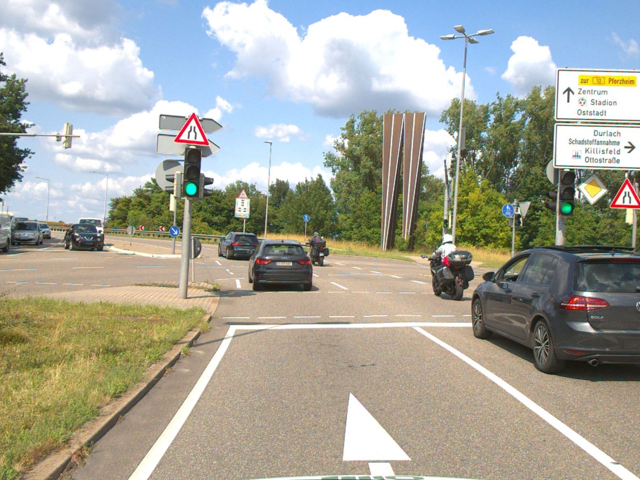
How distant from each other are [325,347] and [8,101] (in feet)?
150

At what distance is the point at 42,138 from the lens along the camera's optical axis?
1261 inches

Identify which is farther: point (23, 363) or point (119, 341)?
point (119, 341)

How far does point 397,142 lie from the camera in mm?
57723

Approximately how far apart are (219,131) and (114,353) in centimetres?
878

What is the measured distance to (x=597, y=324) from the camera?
22.4ft

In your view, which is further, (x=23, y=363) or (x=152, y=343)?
(x=152, y=343)

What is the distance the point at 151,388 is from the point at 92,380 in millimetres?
605

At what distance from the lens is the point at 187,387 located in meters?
6.94

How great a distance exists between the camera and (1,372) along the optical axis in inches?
250

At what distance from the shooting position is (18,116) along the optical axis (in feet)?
163

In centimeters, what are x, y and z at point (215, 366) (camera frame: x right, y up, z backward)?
(-128, -147, -795)

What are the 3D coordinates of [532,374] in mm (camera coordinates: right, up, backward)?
(2470, -1495, -7465)

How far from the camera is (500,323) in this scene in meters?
9.68

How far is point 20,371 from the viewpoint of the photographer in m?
6.60

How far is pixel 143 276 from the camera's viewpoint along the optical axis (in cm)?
2207

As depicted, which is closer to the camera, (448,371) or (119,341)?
(448,371)

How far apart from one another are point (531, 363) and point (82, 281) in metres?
14.4

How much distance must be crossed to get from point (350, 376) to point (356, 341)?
2.44 meters

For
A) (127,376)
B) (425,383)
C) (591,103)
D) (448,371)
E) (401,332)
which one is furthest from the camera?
(591,103)

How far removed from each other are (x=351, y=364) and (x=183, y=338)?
2713 millimetres

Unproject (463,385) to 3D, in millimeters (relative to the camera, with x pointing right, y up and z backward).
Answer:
(1548, -1487, -6924)

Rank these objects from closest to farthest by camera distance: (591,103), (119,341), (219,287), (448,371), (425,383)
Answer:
(425,383), (448,371), (119,341), (591,103), (219,287)
